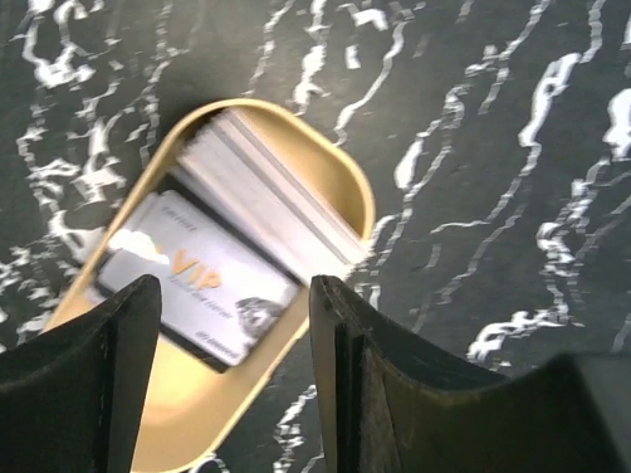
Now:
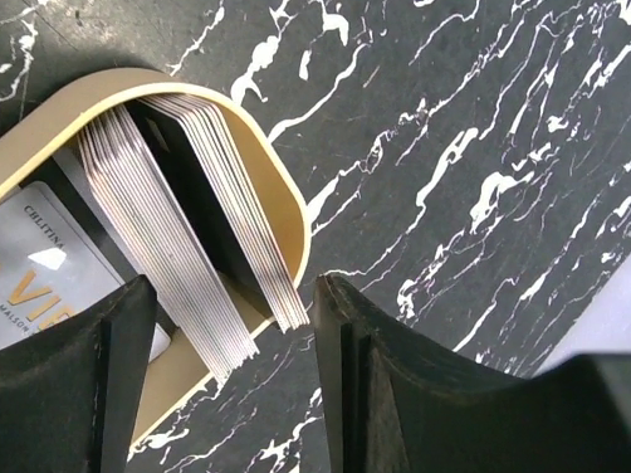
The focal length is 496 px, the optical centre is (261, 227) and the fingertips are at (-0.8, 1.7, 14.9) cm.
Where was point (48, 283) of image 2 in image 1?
[195, 256]
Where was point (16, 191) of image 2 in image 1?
[156, 199]
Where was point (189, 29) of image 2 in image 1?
[249, 65]
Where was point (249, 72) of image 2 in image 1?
[305, 78]
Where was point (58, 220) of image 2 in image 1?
[189, 213]
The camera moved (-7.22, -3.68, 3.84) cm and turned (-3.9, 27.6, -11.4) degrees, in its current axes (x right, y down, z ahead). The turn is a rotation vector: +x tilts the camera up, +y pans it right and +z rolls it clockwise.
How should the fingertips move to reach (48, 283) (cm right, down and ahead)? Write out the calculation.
In image 1: (195, 256)
Lens distortion: small
With the camera's turn undone = (195, 256) rotated by (3.9, -27.6, 11.4) degrees = (-89, 180)
Disparity in x = -89 - 48 = -137 px
Pixels from centre = -89 - 261 = -350 px
Depth = (focal length × move right - pixels from centre × move ahead) / disparity = (496 × (-7.22) - (-350) × 3.84) / (-137) = (-3581.12 - (-1344)) / (-137) = -2237.12 / (-137) = 16.3 cm
Right of the camera = (x - centre x) × depth / focal length = (48 - 261) × 16.3 / 496 = -7.0 cm
Down from the camera = (y - centre y) × depth / focal length = (283 - 227) × 16.3 / 496 = 1.8 cm
From the fingertips = (right, down, depth) - fingertips = (-7.0, 1.8, 16.3) - (-0.8, 1.7, 14.9) = (-6.2, 0.1, 1.4) cm
Would closing now pinch that exact spot? no
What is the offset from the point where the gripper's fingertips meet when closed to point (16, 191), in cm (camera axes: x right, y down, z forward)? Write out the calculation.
In image 1: (156, 199)
Lens distortion: small
With the camera's turn undone = (156, 199) rotated by (3.9, -27.6, 11.4) degrees = (-134, 98)
Disparity in x = -134 - 16 = -150 px
Pixels from centre = -134 - 261 = -395 px
Depth = (focal length × move right - pixels from centre × move ahead) / disparity = (496 × (-7.22) - (-395) × 3.84) / (-150) = (-3581.12 - (-1516.8)) / (-150) = -2064.32 / (-150) = 13.8 cm
Right of the camera = (x - centre x) × depth / focal length = (16 - 261) × 13.8 / 496 = -6.8 cm
Down from the camera = (y - centre y) × depth / focal length = (191 - 227) × 13.8 / 496 = -1.0 cm
From the fingertips = (right, down, depth) - fingertips = (-6.8, -1.0, 13.8) - (-0.8, 1.7, 14.9) = (-6.0, -2.7, -1.1) cm
Would closing now pinch that exact spot? no
